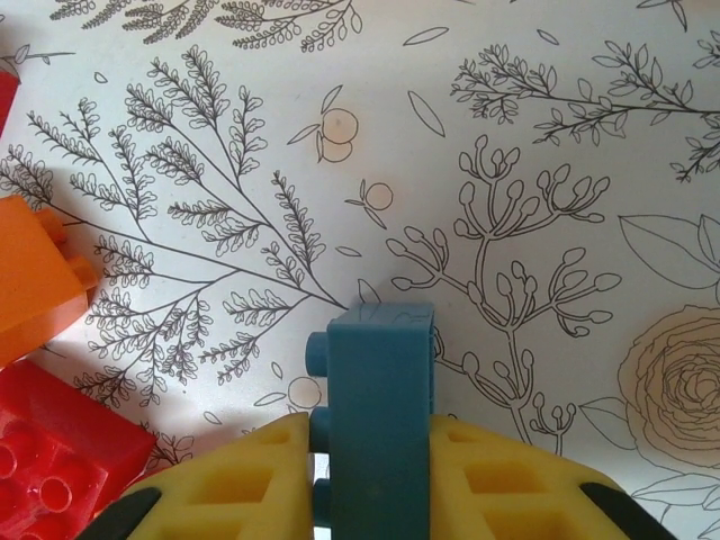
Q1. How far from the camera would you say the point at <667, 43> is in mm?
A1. The camera is 98 millimetres from the point at <667, 43>.

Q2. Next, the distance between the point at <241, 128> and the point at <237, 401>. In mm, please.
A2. Looks like 73 millimetres.

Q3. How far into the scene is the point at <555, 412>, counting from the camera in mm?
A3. 107 millimetres.

